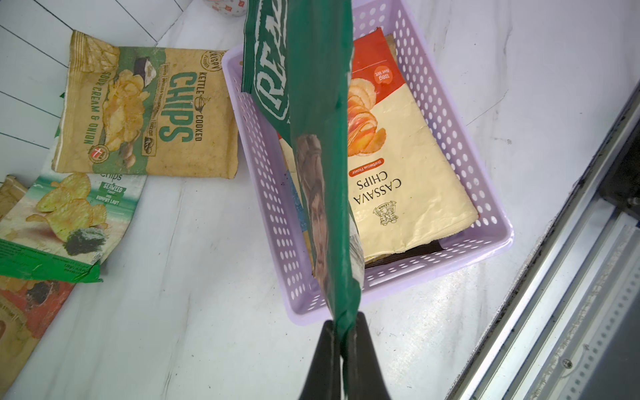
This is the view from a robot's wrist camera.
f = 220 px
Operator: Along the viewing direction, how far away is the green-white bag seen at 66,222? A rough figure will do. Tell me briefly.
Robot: Depth: 0.35 m.
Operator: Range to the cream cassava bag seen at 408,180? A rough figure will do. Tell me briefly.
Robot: Looks like 0.27 m.
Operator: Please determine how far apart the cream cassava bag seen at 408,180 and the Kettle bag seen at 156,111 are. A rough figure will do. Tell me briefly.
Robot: I get 0.38 m.
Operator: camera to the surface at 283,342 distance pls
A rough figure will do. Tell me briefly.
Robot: Its depth is about 0.31 m.
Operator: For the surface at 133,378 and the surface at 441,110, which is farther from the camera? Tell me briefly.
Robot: The surface at 133,378 is more distant.
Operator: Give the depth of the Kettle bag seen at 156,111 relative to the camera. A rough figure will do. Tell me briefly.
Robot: Estimated at 0.34 m.
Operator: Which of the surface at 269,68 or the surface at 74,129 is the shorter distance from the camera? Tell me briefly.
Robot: The nearer one is the surface at 269,68.
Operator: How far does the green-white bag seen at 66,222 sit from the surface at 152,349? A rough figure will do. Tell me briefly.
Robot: Around 0.23 m.
